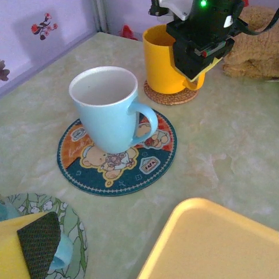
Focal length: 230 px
> Along the approach direction, how far is the yellow cup at (161, 72) past the fingertips? In meters, please. Roughly is fine.
0.31
> Gripper pointing at the yellow cup at (161, 72) with under 0.01m of offset from its axis? Yes or no?
no
